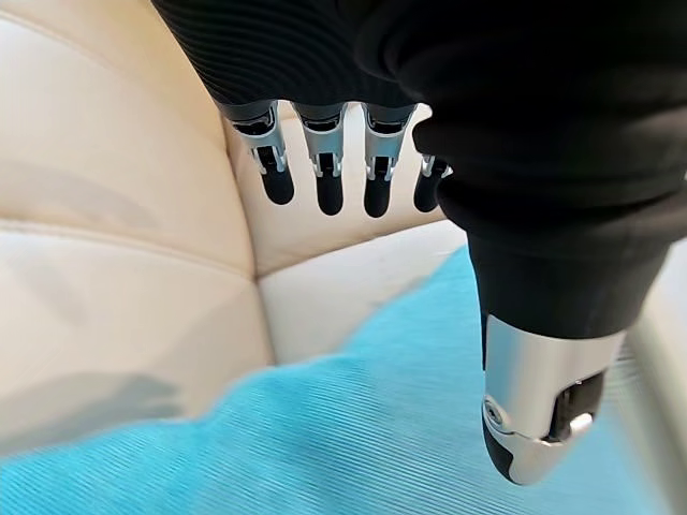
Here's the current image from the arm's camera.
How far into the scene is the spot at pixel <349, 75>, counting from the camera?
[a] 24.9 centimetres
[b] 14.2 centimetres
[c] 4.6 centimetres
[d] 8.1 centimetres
d
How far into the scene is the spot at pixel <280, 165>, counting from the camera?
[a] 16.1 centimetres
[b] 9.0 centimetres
a
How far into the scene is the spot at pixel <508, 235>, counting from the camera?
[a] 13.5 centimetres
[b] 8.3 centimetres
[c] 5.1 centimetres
c
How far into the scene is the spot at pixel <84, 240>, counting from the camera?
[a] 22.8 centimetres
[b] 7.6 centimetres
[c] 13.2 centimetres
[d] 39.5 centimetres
a
